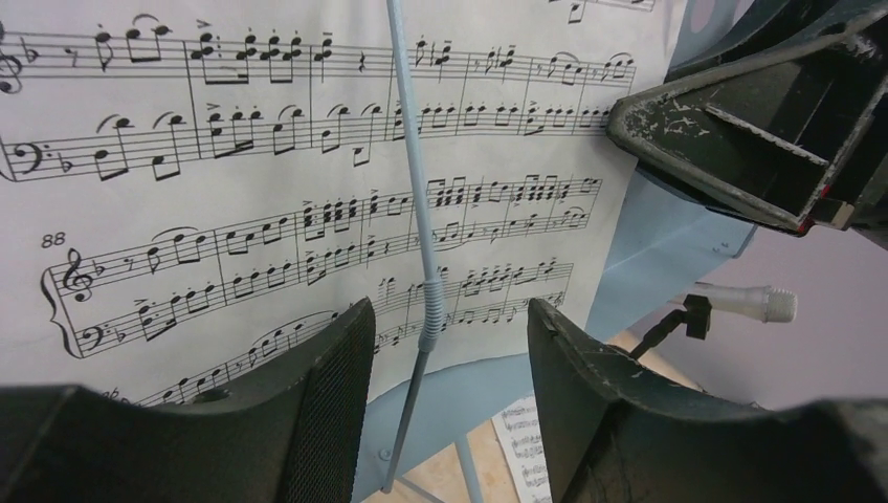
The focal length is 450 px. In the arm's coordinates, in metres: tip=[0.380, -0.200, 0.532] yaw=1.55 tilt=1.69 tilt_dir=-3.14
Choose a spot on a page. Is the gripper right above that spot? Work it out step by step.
Page: at (262, 157)
Going straight down, the gripper lands at: (417, 399)
Error right in the image ≈ -0.058 m
Error up in the image ≈ -0.001 m
Image right, in the arm's axes = (cos(yaw), sin(yaw)) = (cos(1.55), sin(1.55)) = (0.021, 1.000)
Image up, in the arm's axes = (-sin(yaw), cos(yaw)) = (-1.000, 0.021)
Move = error right × image right + error up × image up = -0.058 × (0.021, 1.000) + (-0.001) × (-1.000, 0.021) = (0.000, -0.058) m
Goal = tip + move = (0.380, -0.200) + (0.000, -0.058) = (0.380, -0.258) m
Distance to move = √(0.000² + (-0.058)²) = 0.058 m
Lined up (within 0.02 m)? 0.058 ≥ 0.02, so no
